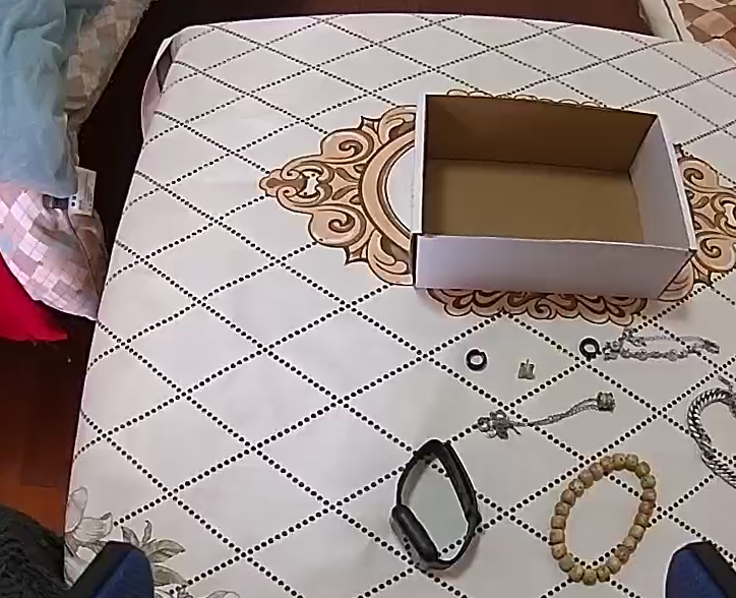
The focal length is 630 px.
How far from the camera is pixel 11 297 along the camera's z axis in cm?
63.0

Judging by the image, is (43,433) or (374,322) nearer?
(374,322)

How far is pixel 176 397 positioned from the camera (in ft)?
1.327

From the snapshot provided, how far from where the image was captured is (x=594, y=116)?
422 millimetres

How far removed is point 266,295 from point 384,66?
9.61 inches

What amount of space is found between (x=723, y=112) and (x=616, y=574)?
432 millimetres

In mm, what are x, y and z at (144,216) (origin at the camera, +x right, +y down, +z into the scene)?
(-177, -68, 472)

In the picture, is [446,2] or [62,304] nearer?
[62,304]

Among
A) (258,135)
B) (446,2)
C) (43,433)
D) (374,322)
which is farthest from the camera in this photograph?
(446,2)

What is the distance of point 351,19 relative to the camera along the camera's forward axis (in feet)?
1.867

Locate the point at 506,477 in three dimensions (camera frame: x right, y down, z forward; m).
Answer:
(0.086, 0.110, 0.370)

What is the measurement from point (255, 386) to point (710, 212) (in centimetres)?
38.0

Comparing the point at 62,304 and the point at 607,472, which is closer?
the point at 607,472

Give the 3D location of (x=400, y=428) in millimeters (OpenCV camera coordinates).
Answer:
(20, 82, 388)

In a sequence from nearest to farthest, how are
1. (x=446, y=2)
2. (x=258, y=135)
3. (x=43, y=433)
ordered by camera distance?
(x=258, y=135)
(x=43, y=433)
(x=446, y=2)

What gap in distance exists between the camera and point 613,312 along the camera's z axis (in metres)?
0.418

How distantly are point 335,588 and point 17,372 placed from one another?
80.8cm

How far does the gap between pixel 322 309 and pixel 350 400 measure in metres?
0.068

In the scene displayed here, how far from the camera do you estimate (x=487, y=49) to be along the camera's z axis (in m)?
0.543

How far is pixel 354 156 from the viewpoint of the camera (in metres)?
0.489

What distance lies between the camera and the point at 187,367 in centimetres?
41.3

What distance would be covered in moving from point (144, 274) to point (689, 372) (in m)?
0.402

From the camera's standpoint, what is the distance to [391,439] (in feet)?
1.264
